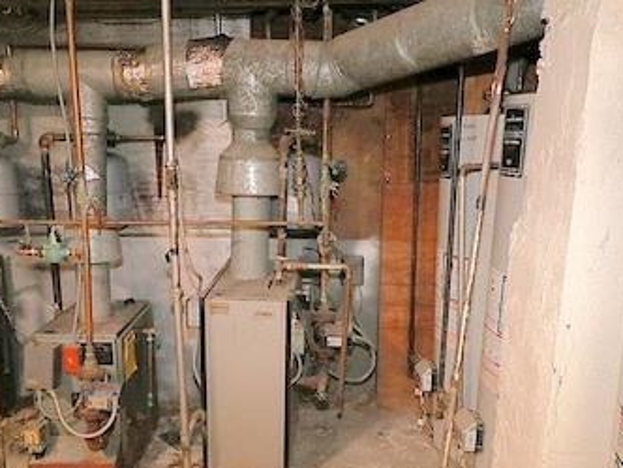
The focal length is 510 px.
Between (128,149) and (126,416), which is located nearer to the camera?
(126,416)

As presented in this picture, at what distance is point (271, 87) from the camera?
2.35 meters

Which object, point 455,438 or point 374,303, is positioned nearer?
point 455,438

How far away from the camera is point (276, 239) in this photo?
292 centimetres

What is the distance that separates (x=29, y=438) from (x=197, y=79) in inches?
71.0

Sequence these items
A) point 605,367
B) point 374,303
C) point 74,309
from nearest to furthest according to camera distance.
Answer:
point 605,367 → point 74,309 → point 374,303

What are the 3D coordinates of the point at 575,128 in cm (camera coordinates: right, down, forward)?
(60, -24, 117)

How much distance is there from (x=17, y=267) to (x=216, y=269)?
1.15m

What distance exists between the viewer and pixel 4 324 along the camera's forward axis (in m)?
2.83

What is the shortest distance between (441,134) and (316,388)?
156 centimetres

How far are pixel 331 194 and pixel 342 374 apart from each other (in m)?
1.00

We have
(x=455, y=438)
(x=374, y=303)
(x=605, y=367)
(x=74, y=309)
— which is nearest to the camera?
(x=605, y=367)

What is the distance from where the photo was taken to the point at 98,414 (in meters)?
2.24

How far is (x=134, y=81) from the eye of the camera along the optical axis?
236 cm

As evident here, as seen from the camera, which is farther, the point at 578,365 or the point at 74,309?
the point at 74,309

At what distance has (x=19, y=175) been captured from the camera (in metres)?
2.77

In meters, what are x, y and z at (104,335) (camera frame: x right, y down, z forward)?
(-0.94, 0.46, 2.27)

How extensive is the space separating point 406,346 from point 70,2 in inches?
98.1

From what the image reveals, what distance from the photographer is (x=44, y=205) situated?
2.89 metres

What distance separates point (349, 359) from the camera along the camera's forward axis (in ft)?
10.3

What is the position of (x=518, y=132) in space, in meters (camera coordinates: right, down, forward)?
(0.67, -0.33, 1.68)

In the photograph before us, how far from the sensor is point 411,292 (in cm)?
311

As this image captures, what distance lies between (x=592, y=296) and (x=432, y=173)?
192 centimetres
